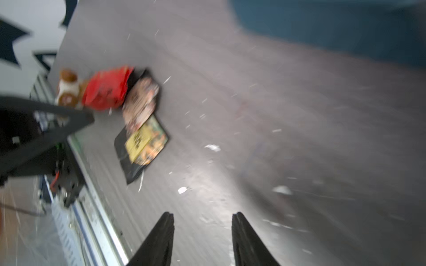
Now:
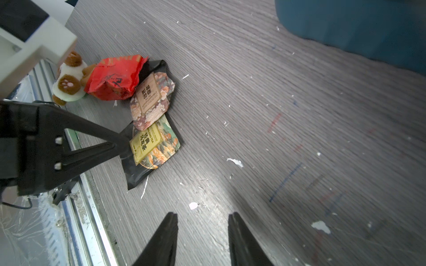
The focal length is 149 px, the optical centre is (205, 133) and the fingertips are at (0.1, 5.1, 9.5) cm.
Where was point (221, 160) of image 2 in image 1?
[201, 148]
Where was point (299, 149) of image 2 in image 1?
[261, 129]
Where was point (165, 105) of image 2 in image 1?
[151, 107]
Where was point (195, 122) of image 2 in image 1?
[178, 118]
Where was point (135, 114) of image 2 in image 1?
[127, 118]
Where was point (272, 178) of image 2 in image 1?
[242, 156]
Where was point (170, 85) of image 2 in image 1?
[154, 88]
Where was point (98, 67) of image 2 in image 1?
[91, 81]
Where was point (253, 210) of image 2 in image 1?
[230, 185]
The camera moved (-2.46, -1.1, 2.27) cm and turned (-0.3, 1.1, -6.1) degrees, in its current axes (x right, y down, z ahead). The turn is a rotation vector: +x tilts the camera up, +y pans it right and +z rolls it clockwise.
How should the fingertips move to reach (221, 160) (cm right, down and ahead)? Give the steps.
In image 1: (201, 148)
Lens distortion: small
Corrected for the turn = (201, 148) rotated by (0.3, -1.1, 6.1) degrees = (197, 147)
Shift in x = 197 - 221 = -24 px
Pixels from centre = 197 - 205 = -8 px
Depth = (focal length * move right - pixels from centre * move ahead) / shift = (149 * (-2.46) - (-8) * 2.27) / (-24) = (-366.54 - (-18.16)) / (-24) = -348.38 / (-24) = 14.5 cm
Right of the camera ~ 1.5 cm
Down from the camera ~ 2.4 cm
From the fingertips = (right, down, depth) - fingertips = (1.5, 2.4, 14.5) - (0.1, 5.1, 9.5) = (1.4, -2.7, 5.0) cm
Between the fingers? no
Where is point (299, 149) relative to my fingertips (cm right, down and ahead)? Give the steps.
In image 1: (261, 129)
Lens distortion: small
Corrected for the turn = (261, 129) rotated by (0.3, -1.1, 6.1) degrees = (258, 134)
Shift in x = 258 - 299 = -41 px
Pixels from centre = 258 - 205 = 53 px
Depth = (focal length * move right - pixels from centre * move ahead) / shift = (149 * (-2.46) - 53 * 2.27) / (-41) = (-366.54 - 120.31) / (-41) = -486.85 / (-41) = 11.9 cm
Right of the camera = (x - centre x) * depth / focal length = (299 - 205) * 11.9 / 149 = 7.5 cm
Down from the camera = (y - centre y) * depth / focal length = (149 - 133) * 11.9 / 149 = 1.3 cm
From the fingertips = (right, down, depth) - fingertips = (7.5, 1.3, 11.9) - (0.1, 5.1, 9.5) = (7.4, -3.8, 2.4) cm
Between the fingers? no
